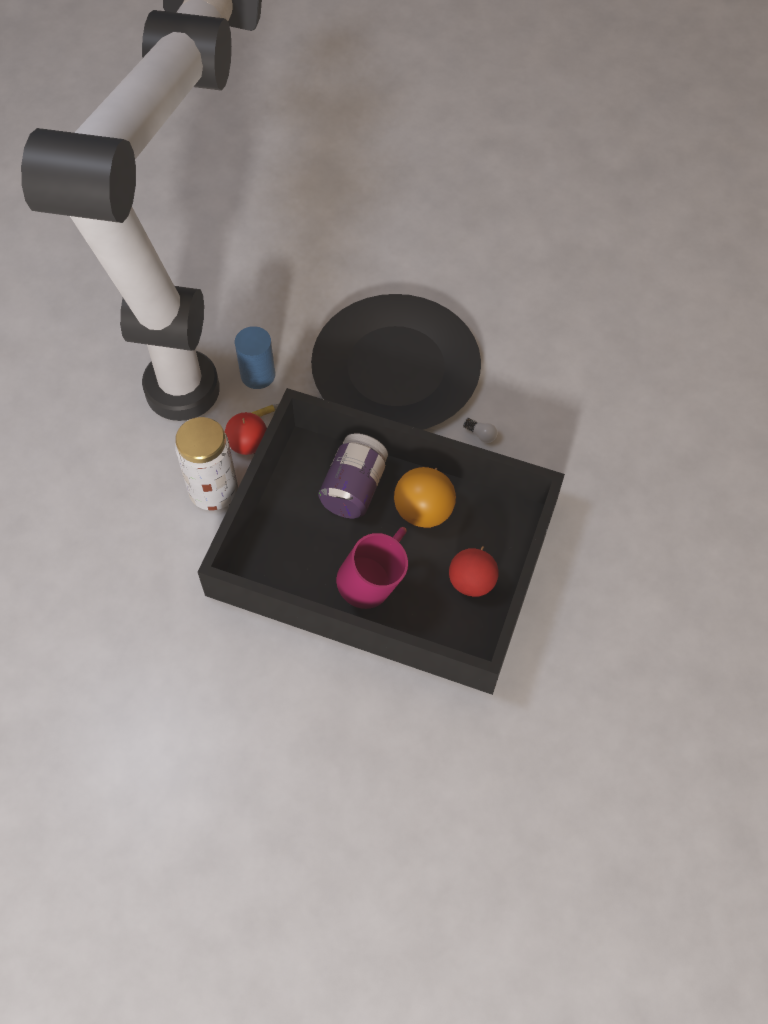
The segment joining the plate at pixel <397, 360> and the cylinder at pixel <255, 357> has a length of 0.22 m.
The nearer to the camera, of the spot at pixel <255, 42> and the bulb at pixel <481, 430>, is the bulb at pixel <481, 430>.
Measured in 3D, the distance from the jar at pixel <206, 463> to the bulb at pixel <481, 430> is 0.40 m.
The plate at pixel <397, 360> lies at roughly 1.69 m from the camera.
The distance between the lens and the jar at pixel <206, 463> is 1.47 m.
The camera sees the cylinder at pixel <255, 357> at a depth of 1.60 m.
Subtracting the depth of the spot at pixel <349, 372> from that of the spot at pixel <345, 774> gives -0.28 m.
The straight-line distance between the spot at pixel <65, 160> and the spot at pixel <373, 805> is 0.81 m.
